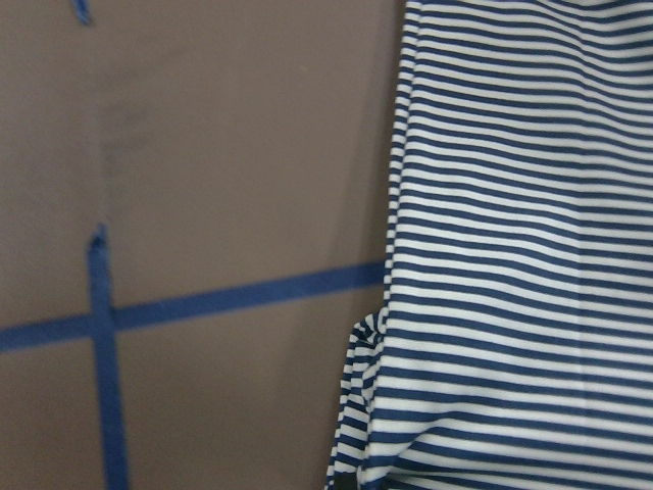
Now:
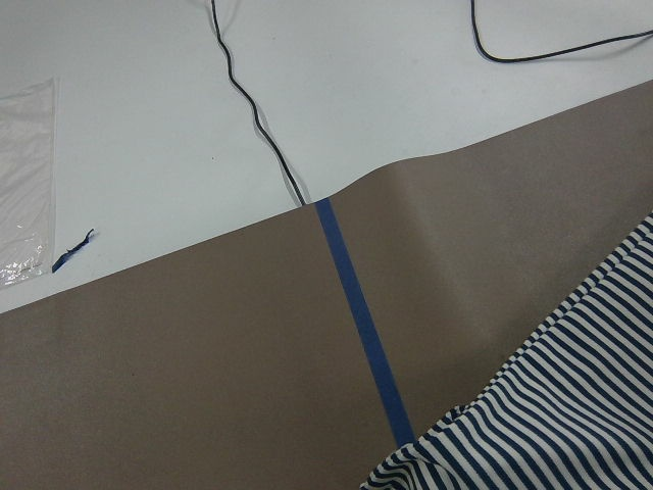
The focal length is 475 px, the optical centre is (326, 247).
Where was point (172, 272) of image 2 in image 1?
out of view
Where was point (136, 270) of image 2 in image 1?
out of view
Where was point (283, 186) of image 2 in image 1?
out of view
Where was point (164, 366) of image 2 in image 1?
out of view
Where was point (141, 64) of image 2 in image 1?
out of view
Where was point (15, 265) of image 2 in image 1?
out of view
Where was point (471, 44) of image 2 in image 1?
out of view
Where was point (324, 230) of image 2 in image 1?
out of view
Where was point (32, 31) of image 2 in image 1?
out of view
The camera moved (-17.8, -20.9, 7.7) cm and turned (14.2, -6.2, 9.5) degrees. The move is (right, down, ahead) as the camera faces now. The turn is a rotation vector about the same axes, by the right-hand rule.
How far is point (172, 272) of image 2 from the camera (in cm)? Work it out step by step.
Match in image 1: out of view, so can't triangulate
Estimated depth ≈ 31.8 cm
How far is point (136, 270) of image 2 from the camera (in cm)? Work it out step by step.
Match in image 1: out of view, so can't triangulate
Estimated depth ≈ 32.4 cm
